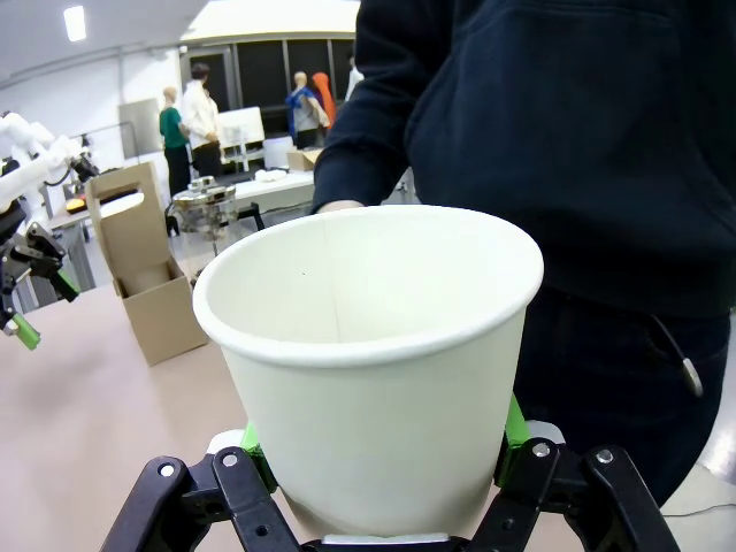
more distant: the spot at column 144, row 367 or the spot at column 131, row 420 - The spot at column 144, row 367
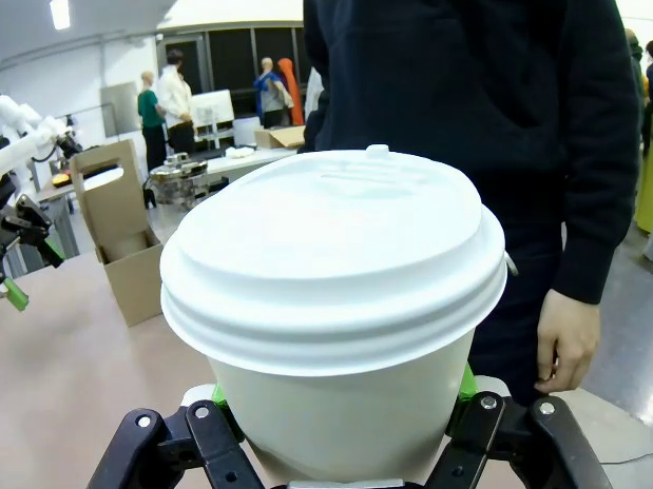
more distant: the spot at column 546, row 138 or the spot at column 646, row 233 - The spot at column 646, row 233
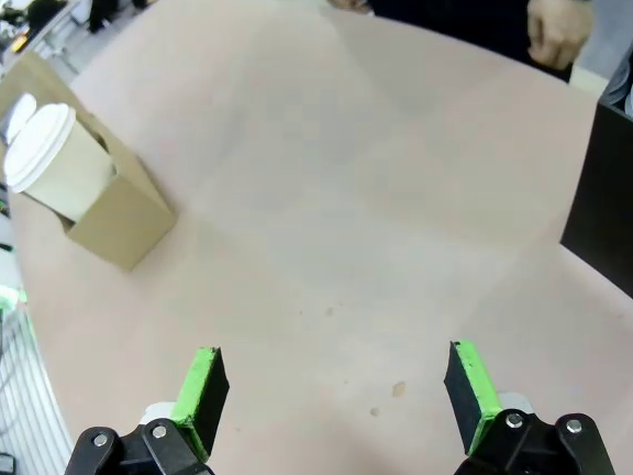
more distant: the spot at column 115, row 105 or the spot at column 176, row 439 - The spot at column 115, row 105
